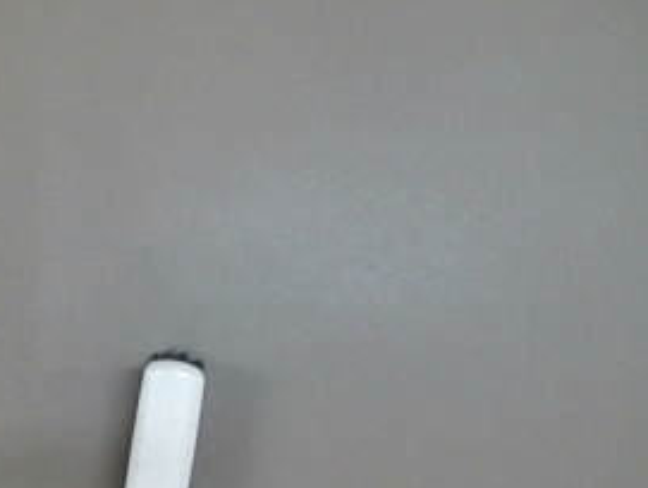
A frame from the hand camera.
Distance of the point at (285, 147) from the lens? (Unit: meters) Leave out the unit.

0.632

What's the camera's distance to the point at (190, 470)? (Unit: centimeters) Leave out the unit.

58.0

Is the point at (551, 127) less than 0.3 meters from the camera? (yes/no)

No.

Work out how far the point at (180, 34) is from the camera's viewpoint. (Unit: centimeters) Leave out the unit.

62.6

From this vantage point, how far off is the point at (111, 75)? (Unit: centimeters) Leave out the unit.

61.8

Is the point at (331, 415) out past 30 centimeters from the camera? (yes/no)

Yes.

